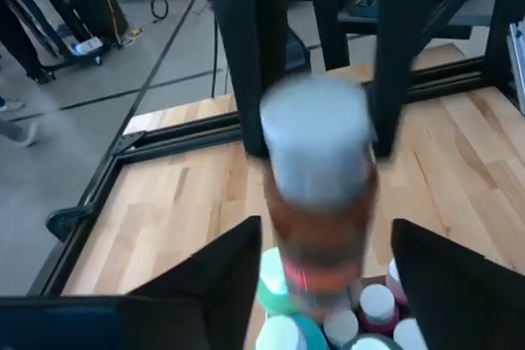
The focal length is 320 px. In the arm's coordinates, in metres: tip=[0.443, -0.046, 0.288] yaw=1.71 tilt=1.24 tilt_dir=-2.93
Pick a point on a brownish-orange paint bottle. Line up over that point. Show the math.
Brownish-orange paint bottle: pixel (320, 172)
Spot straight below the gripper: (327, 230)
Error right in the picture: about 0.003 m
Error up in the picture: about -0.019 m, after correcting for the viewing angle (in raw pixels, the point is above the landing spot)
Picture right, in the arm's axes = (cos(yaw), sin(yaw)) = (cos(1.71), sin(1.71)) = (-0.139, 0.990)
Picture up, in the arm's axes = (-sin(yaw), cos(yaw)) = (-0.990, -0.139)
Move = error right * picture right + error up * picture up = 0.003 * (-0.139, 0.990) + (-0.019) * (-0.990, -0.139) = (0.018, 0.006) m
Goal = tip + move = (0.443, -0.046) + (0.018, 0.006) = (0.461, -0.040) m
Distance to move = sqrt(0.018^2 + 0.006^2) = 0.019 m
Lined up already (within 0.02 m)? 0.019 < 0.02, so yes
